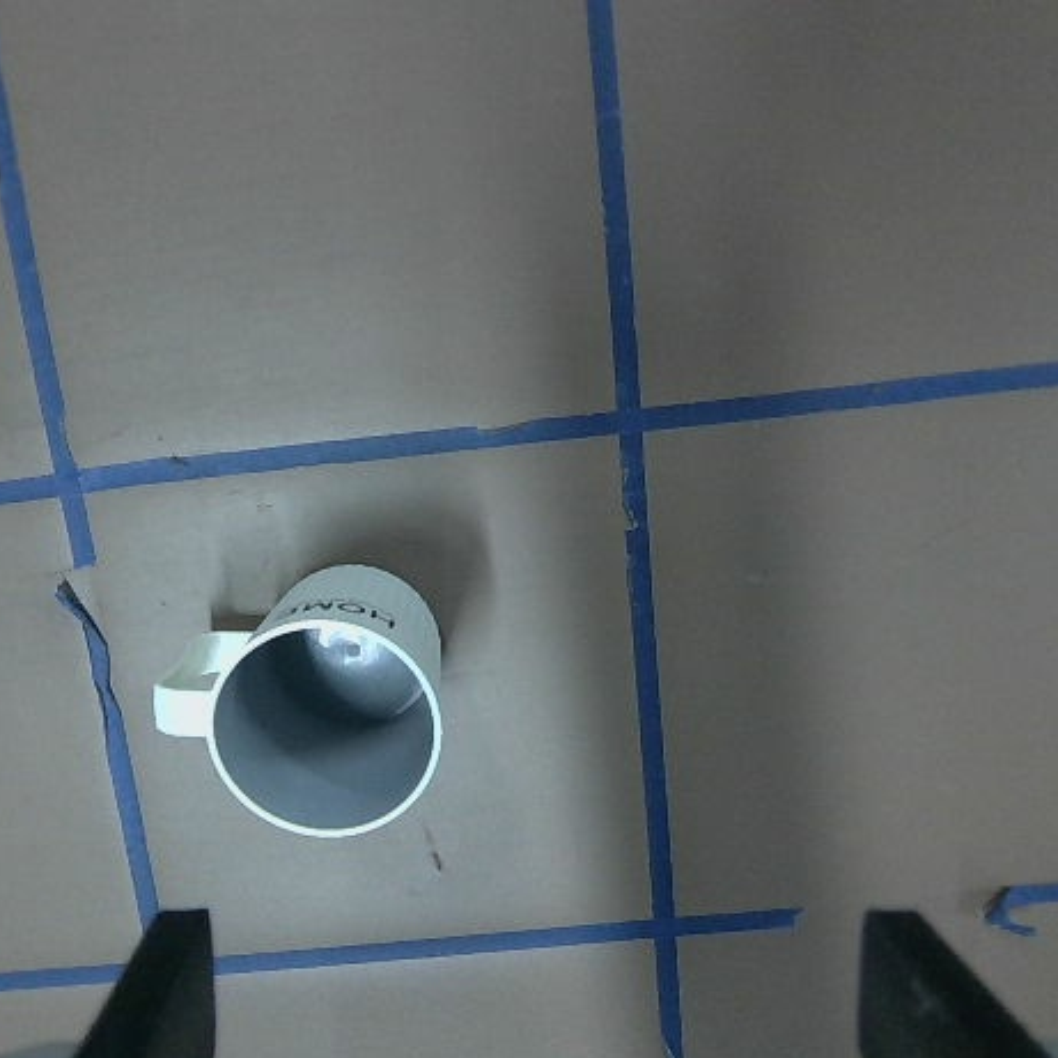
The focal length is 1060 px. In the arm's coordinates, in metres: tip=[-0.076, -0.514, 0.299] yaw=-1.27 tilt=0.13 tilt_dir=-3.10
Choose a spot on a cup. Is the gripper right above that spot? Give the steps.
Cup: pixel (324, 721)
Where the gripper would land: (499, 529)
Error right in the image ~ -0.076 m
Error up in the image ~ -0.083 m
Image right, in the arm's axes = (cos(yaw), sin(yaw)) = (cos(-1.27), sin(-1.27)) = (0.296, -0.955)
Image up, in the arm's axes = (-sin(yaw), cos(yaw)) = (0.955, 0.296)
Move = error right * image right + error up * image up = -0.076 * (0.296, -0.955) + (-0.083) * (0.955, 0.296) = (-0.102, 0.048) m
Goal = tip + move = (-0.076, -0.514) + (-0.102, 0.048) = (-0.178, -0.466) m
Length of the move = sqrt((-0.102)**2 + 0.048**2) = 0.113 m
Lined up (within 0.02 m)? 0.113 >= 0.02, so no
